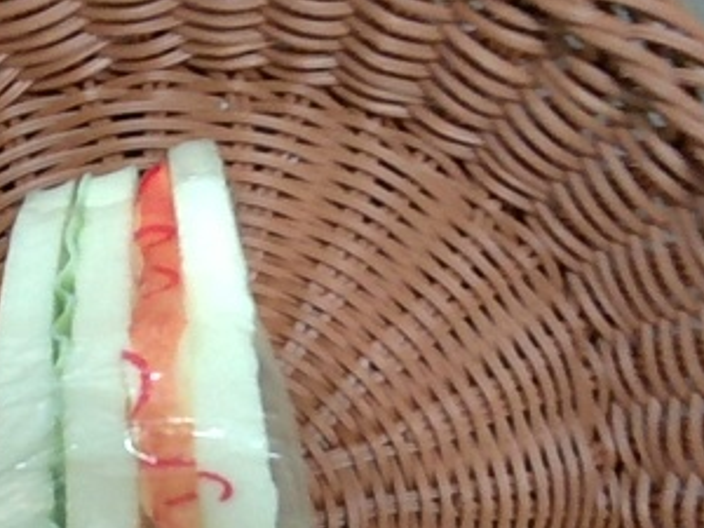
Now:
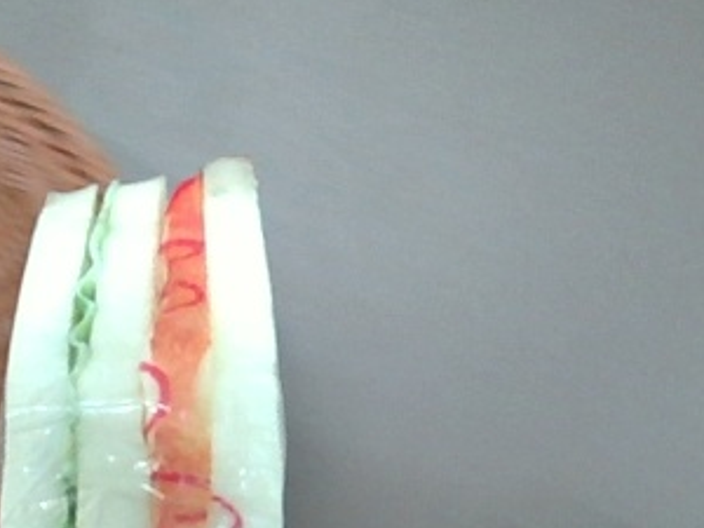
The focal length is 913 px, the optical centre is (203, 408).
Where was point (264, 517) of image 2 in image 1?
moved
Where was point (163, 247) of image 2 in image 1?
moved
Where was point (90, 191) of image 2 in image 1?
moved
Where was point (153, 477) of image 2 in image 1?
moved
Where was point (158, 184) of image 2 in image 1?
moved
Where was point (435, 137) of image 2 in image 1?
out of view
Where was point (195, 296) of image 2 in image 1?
moved
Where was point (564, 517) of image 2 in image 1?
out of view
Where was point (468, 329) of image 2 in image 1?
out of view
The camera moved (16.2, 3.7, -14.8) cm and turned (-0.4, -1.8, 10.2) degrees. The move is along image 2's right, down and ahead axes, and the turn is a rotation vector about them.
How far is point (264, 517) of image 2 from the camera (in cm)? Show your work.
In image 1: it moved, so can't triangulate
Depth ≈ 13.8 cm
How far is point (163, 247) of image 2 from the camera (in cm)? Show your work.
In image 1: it moved, so can't triangulate
Depth ≈ 15.8 cm
